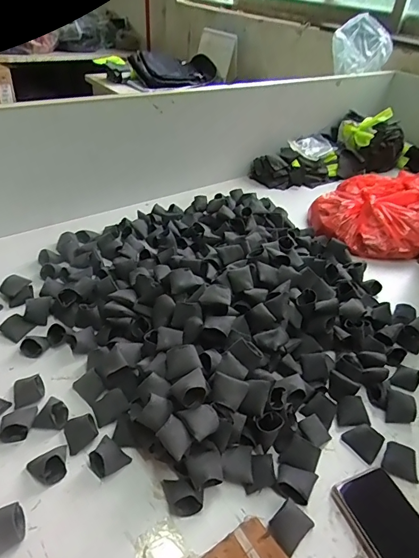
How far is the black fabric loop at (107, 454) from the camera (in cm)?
45.9
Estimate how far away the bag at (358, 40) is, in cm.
121.2
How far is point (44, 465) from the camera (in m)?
0.43
